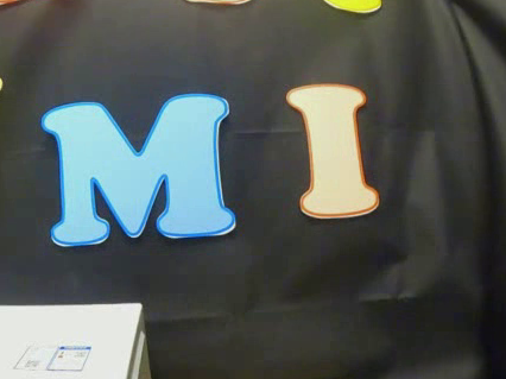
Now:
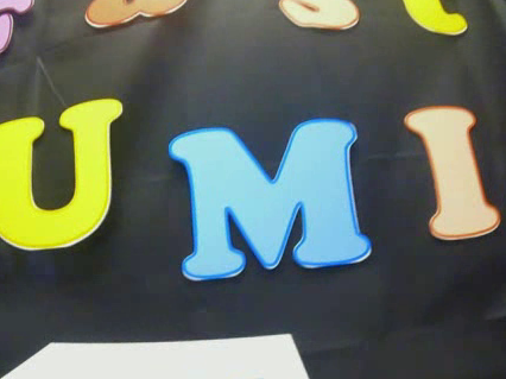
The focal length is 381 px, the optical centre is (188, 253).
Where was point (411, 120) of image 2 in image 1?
[293, 97]
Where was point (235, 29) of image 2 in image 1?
[124, 5]
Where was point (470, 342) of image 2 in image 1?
[342, 321]
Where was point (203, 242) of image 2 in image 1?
[70, 211]
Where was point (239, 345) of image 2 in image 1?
[91, 311]
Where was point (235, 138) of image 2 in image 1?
[105, 111]
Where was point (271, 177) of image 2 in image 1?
[137, 149]
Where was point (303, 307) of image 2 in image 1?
[166, 276]
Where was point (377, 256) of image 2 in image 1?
[242, 229]
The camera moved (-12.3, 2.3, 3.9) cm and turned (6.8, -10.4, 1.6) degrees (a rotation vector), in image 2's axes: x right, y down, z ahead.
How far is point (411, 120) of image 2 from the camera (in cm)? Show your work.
In image 1: (293, 97)
Lens distortion: too large to triangulate
Depth ≈ 61.3 cm
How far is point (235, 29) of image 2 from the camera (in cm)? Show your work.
In image 1: (124, 5)
Lens distortion: too large to triangulate
Depth ≈ 65.6 cm
